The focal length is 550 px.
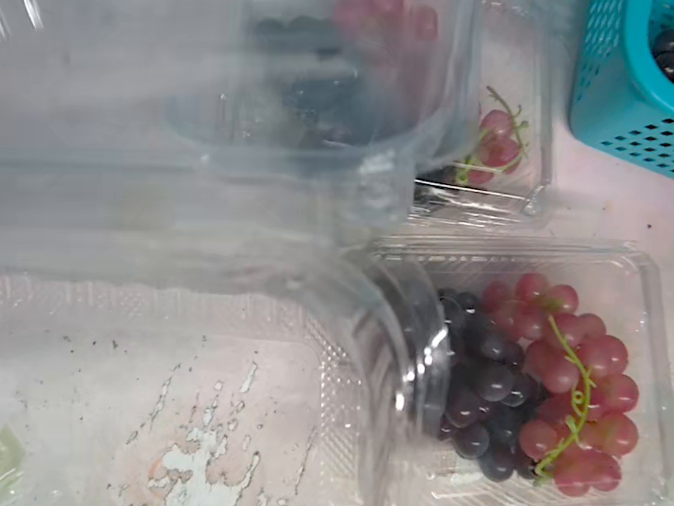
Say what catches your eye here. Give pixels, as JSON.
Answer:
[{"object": "empty clear plastic box", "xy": [76, 421]}]

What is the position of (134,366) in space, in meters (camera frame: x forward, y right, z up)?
(0.291, -0.104, -0.056)

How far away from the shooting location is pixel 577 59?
383 millimetres

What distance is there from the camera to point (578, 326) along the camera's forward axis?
278 mm

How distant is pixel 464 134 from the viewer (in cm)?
34.9

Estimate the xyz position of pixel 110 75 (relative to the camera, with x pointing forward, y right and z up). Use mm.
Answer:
(321, -125, 91)

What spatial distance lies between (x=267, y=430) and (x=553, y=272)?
197mm

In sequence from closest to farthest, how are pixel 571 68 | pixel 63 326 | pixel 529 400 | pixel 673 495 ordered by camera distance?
pixel 529 400
pixel 63 326
pixel 673 495
pixel 571 68

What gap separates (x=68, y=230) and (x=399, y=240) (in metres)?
0.180

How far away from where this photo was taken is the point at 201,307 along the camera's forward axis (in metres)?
0.304

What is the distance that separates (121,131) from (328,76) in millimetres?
122

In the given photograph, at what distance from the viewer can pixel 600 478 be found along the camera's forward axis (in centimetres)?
26.1

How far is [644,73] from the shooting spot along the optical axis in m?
0.261

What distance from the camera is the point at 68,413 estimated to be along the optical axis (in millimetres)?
281

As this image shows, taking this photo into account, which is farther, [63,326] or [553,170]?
[553,170]

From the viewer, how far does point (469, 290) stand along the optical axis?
331 millimetres

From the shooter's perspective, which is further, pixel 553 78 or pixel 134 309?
pixel 553 78

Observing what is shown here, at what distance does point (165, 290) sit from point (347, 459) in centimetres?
13.1
